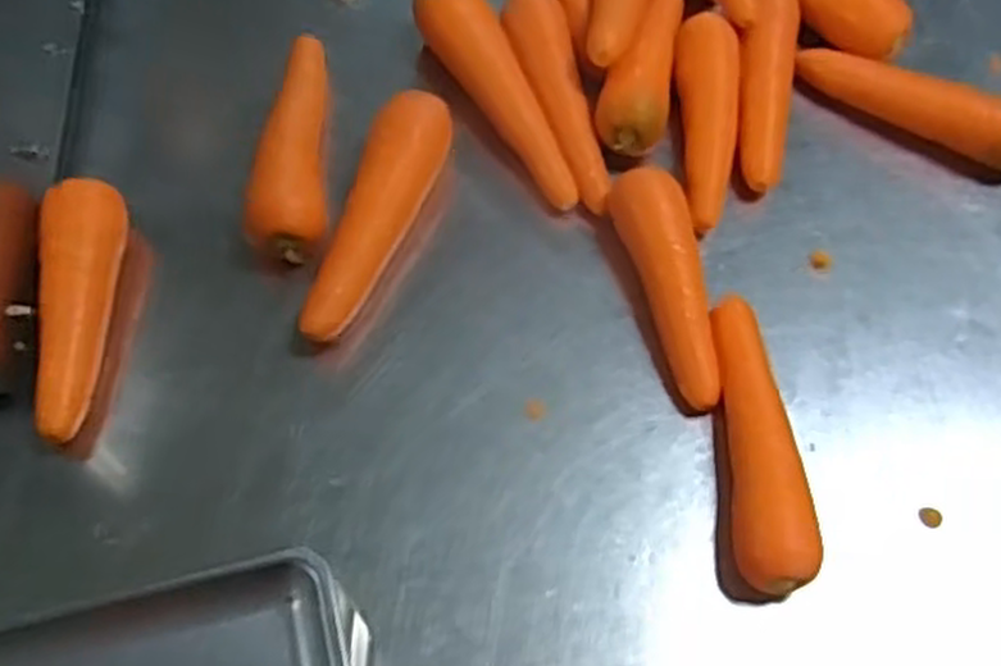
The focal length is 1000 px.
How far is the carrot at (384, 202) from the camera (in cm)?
61.1
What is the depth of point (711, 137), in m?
0.656
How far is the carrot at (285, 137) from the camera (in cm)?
64.0
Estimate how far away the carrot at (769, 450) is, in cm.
56.6
